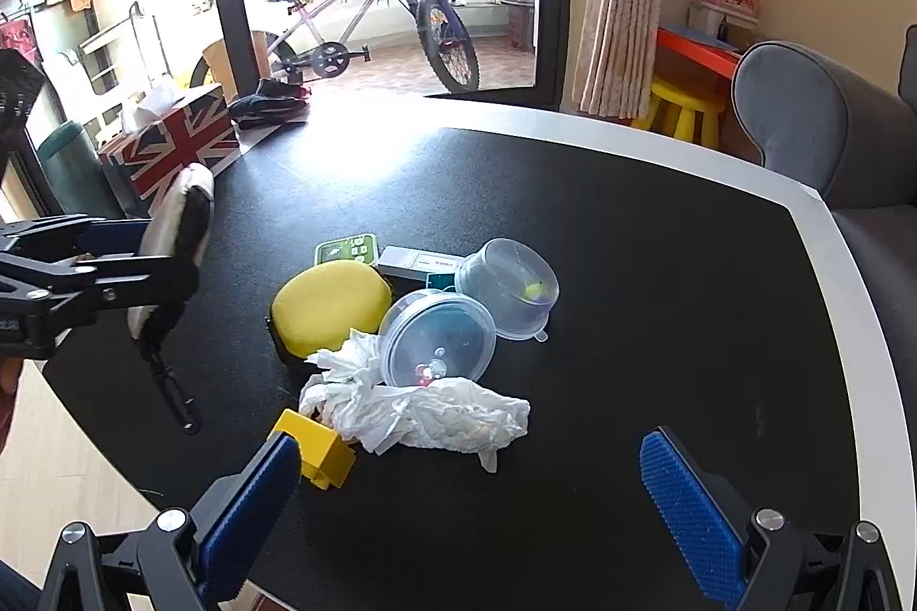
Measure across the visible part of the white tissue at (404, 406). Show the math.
Real size ≈ 8.8 cm
Opposite edges: (323, 372), (500, 448)
Apparent size = √((500 - 323)² + (448 - 372)²) = 193 px
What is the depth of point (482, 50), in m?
2.145
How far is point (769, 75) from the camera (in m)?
0.385
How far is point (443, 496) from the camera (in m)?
0.179
